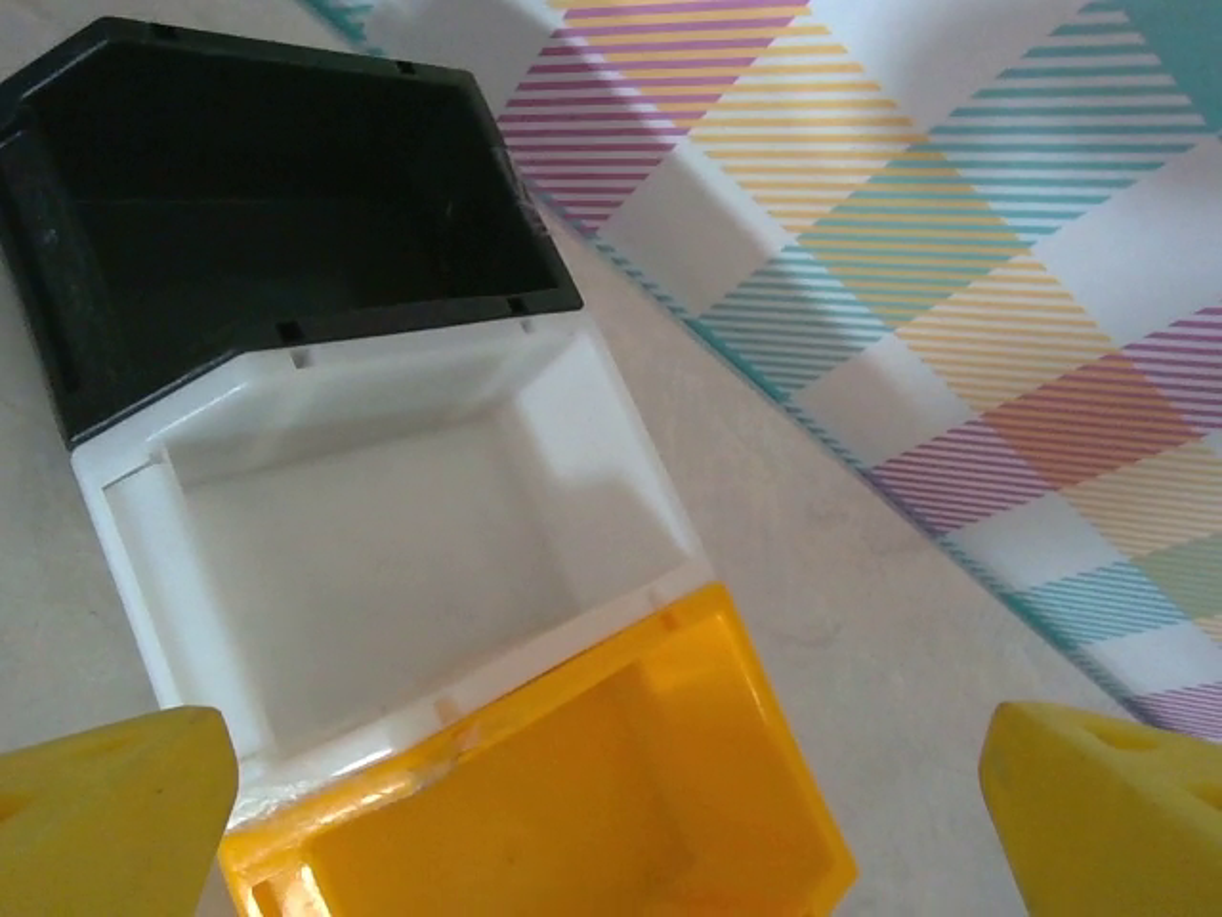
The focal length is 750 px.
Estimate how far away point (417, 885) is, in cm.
25.9
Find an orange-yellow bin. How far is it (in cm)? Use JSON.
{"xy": [638, 782], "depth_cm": 32.4}
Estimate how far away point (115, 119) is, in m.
0.26
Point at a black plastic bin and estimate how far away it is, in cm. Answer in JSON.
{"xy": [218, 195], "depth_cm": 31.3}
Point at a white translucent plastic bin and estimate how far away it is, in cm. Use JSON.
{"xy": [367, 533], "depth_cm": 30.1}
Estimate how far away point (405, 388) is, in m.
0.27
